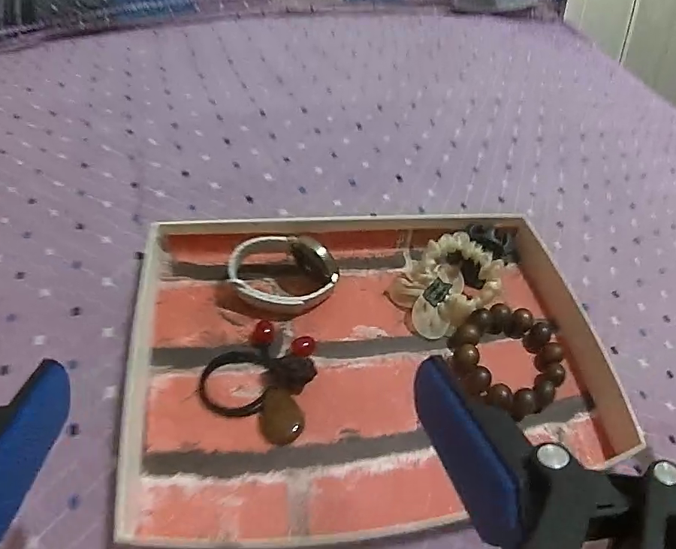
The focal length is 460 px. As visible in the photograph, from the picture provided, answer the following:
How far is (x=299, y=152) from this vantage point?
0.484 meters

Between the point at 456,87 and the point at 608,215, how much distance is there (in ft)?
1.036

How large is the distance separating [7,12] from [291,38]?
57.8cm

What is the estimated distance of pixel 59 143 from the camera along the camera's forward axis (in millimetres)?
455

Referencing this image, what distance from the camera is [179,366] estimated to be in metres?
0.293

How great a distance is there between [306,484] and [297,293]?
15.0cm

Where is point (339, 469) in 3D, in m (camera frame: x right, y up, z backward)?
(0.005, -0.118, -0.264)

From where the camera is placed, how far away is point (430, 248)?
0.356 meters

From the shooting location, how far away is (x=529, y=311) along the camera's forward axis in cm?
35.3

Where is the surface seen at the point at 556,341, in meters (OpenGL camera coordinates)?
(0.185, -0.058, -0.356)

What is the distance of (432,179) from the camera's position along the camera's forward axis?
485mm

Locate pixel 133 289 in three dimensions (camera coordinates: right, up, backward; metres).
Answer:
(-0.156, -0.014, -0.332)

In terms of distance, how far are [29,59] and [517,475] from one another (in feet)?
2.923

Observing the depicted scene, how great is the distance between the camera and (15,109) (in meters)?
0.500

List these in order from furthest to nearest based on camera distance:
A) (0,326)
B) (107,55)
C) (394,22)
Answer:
(394,22), (107,55), (0,326)

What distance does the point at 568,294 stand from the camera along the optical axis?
355 mm

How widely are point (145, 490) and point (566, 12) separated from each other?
5.154ft

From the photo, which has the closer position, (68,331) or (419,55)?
(68,331)

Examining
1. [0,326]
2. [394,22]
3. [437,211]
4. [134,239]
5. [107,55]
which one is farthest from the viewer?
[394,22]

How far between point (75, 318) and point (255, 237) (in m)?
0.156

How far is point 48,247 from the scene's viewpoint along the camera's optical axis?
1.140 feet

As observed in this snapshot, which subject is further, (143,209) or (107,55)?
(107,55)

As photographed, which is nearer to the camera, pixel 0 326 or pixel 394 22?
pixel 0 326
